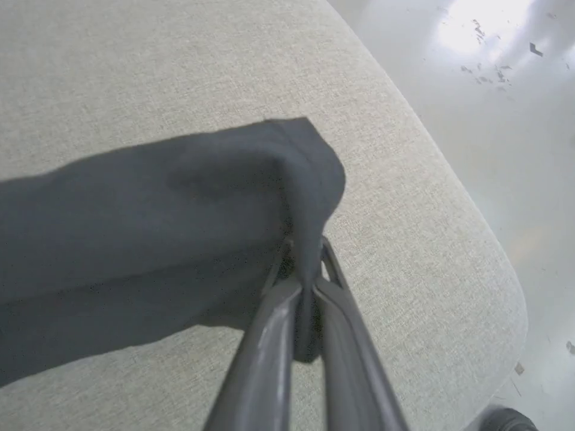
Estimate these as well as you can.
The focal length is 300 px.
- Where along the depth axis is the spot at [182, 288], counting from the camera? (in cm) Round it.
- About 18 cm.
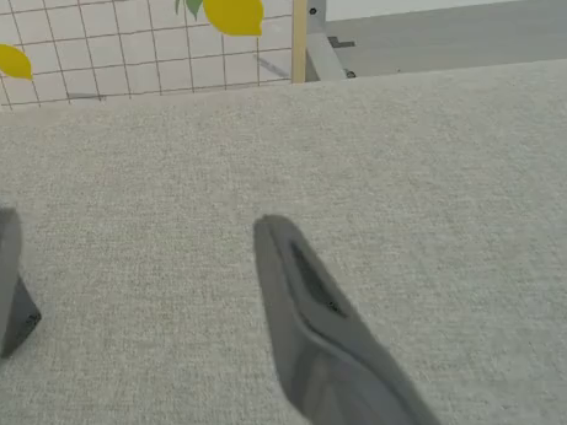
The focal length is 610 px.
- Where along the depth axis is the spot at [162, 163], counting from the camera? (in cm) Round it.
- About 32 cm.
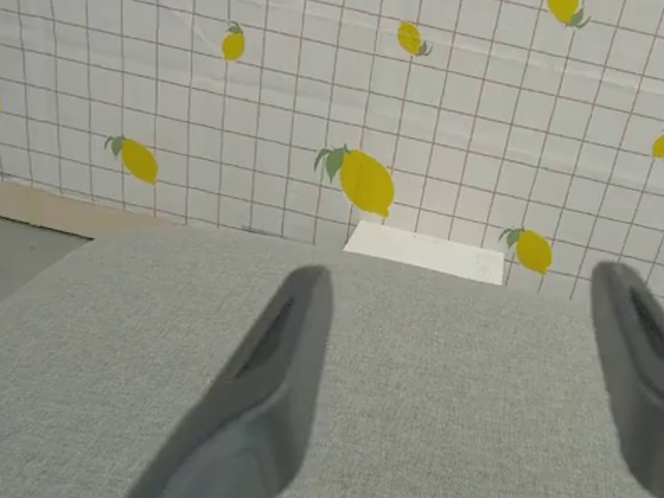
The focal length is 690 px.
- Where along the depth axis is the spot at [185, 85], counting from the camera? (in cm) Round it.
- About 99 cm.
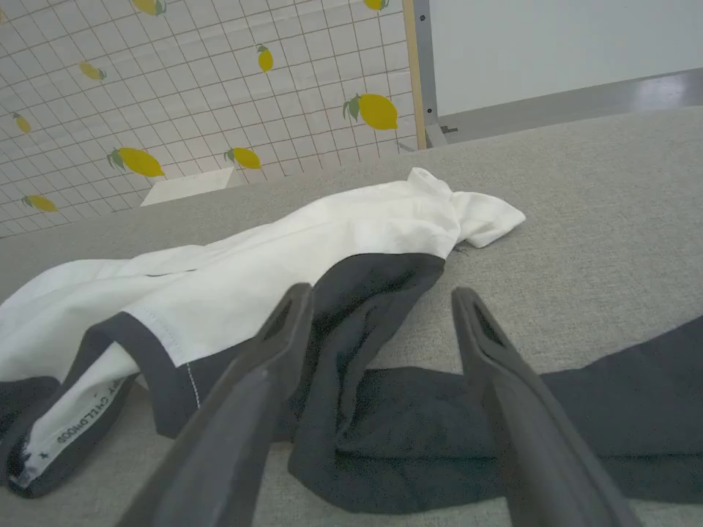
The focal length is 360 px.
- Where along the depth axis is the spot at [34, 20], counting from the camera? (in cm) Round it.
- About 68 cm.
